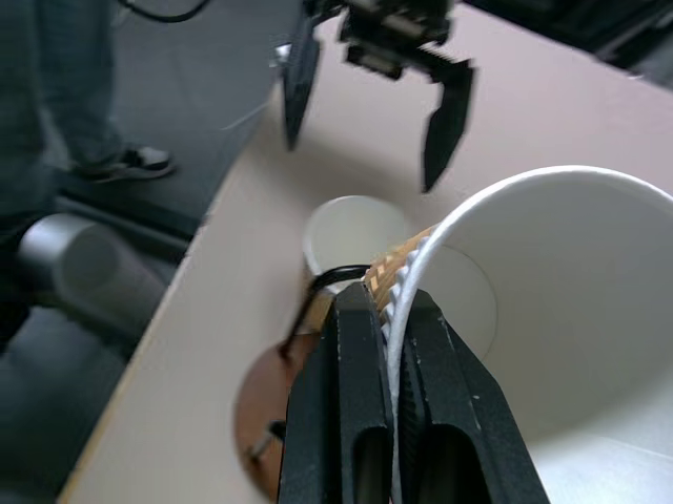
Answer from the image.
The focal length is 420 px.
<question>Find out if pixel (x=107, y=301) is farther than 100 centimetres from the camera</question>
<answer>no</answer>
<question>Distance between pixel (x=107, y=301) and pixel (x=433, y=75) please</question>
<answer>38.4 centimetres</answer>
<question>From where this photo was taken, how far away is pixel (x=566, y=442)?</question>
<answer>11.3 centimetres</answer>
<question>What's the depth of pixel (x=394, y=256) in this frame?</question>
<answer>9.4 centimetres</answer>
